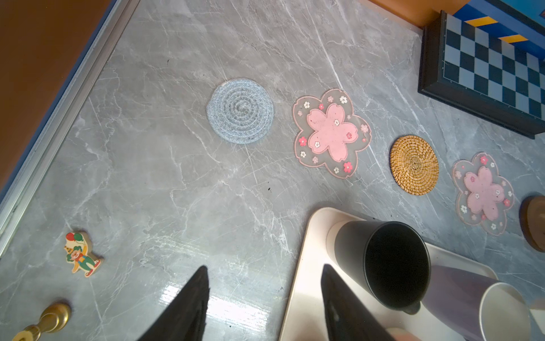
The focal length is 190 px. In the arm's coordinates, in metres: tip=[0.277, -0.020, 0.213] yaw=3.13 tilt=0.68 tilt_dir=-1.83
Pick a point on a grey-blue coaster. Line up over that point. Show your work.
Grey-blue coaster: pixel (239, 108)
Spot straight below the gripper: (237, 229)
Gap right in the image: about -0.002 m
Gap up in the image: about 0.179 m
Image right, in the arm's axes = (cos(yaw), sin(yaw)) = (cos(3.13), sin(3.13)) = (-1.000, 0.012)
Image up, in the arm's axes = (-sin(yaw), cos(yaw)) = (-0.012, -1.000)
Move = gap right * image right + gap up * image up = -0.002 * (-1.000, 0.012) + 0.179 * (-0.012, -1.000) = (0.000, -0.179) m
New position = tip + move = (0.277, -0.020) + (0.000, -0.179) = (0.277, -0.199) m
Distance to move = sqrt(0.000^2 + (-0.179)^2) = 0.179 m
Already lined up (within 0.02 m)? 0.179 >= 0.02, so no
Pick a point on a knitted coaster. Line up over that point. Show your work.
Knitted coaster: pixel (413, 159)
Spot straight below the gripper: (237, 229)
Gap right in the image: about 0.327 m
Gap up in the image: about 0.113 m
Image right, in the arm's axes = (cos(yaw), sin(yaw)) = (cos(3.13), sin(3.13)) = (-1.000, 0.012)
Image up, in the arm's axes = (-sin(yaw), cos(yaw)) = (-0.012, -1.000)
Move = gap right * image right + gap up * image up = 0.327 * (-1.000, 0.012) + 0.113 * (-0.012, -1.000) = (-0.328, -0.109) m
New position = tip + move = (0.277, -0.020) + (-0.328, -0.109) = (-0.051, -0.129) m
Distance to move = sqrt((-0.328)^2 + (-0.109)^2) = 0.346 m
Already lined up (within 0.02 m)? 0.346 >= 0.02, so no
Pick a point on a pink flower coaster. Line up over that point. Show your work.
Pink flower coaster: pixel (333, 135)
Spot straight below the gripper: (237, 229)
Gap right in the image: about 0.166 m
Gap up in the image: about 0.147 m
Image right, in the arm's axes = (cos(yaw), sin(yaw)) = (cos(3.13), sin(3.13)) = (-1.000, 0.012)
Image up, in the arm's axes = (-sin(yaw), cos(yaw)) = (-0.012, -1.000)
Move = gap right * image right + gap up * image up = 0.166 * (-1.000, 0.012) + 0.147 * (-0.012, -1.000) = (-0.168, -0.145) m
New position = tip + move = (0.277, -0.020) + (-0.168, -0.145) = (0.109, -0.165) m
Distance to move = sqrt((-0.168)^2 + (-0.145)^2) = 0.222 m
Already lined up (within 0.02 m)? 0.222 >= 0.02, so no
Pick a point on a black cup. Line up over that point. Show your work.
Black cup: pixel (381, 251)
Spot straight below the gripper: (237, 229)
Gap right in the image: about 0.209 m
Gap up in the image: about -0.031 m
Image right, in the arm's axes = (cos(yaw), sin(yaw)) = (cos(3.13), sin(3.13)) = (-1.000, 0.012)
Image up, in the arm's axes = (-sin(yaw), cos(yaw)) = (-0.012, -1.000)
Move = gap right * image right + gap up * image up = 0.209 * (-1.000, 0.012) + (-0.031) * (-0.012, -1.000) = (-0.209, 0.034) m
New position = tip + move = (0.277, -0.020) + (-0.209, 0.034) = (0.068, 0.014) m
Distance to move = sqrt((-0.209)^2 + 0.034^2) = 0.212 m
Already lined up (within 0.02 m)? 0.212 >= 0.02, so no
